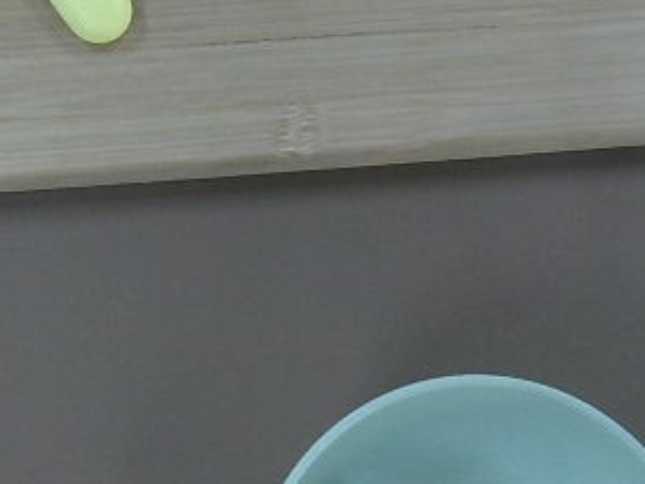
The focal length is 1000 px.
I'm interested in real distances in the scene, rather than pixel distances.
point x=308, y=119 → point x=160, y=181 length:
56 mm
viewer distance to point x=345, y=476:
317 mm
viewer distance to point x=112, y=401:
341 mm
